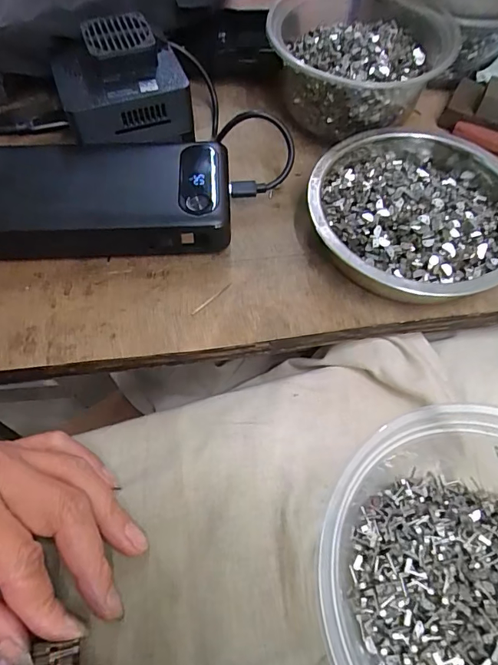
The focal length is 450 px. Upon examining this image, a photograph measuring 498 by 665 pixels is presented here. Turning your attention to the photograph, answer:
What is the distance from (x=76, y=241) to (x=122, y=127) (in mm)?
85

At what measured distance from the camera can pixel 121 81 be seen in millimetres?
272

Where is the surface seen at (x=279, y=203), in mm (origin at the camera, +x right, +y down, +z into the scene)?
(19, -82, 285)

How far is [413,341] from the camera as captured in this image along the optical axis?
26.6 centimetres

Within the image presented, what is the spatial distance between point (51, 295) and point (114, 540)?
0.430 feet

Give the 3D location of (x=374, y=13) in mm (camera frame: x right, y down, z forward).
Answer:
(85, -216, 300)

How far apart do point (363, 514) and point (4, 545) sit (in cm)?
15.5

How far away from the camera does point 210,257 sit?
263 millimetres

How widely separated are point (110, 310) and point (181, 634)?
15.6 cm

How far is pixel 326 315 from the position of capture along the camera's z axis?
0.810 feet

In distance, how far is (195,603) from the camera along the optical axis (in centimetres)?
20.4

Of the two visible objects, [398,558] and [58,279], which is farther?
[58,279]

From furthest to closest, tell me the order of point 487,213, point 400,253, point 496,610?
point 487,213 → point 400,253 → point 496,610

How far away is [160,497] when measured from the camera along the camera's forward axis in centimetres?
22.6

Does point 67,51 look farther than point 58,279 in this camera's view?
Yes

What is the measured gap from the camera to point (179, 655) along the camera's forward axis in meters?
0.195

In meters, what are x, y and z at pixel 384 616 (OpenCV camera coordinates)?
(0.059, 0.123, 0.202)

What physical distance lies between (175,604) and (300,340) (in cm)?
13.7

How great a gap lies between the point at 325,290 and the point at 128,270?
0.370 ft

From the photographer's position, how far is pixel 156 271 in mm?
258

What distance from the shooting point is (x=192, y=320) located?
0.803 ft

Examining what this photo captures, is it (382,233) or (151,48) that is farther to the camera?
(151,48)

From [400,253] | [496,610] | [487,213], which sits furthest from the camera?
[487,213]
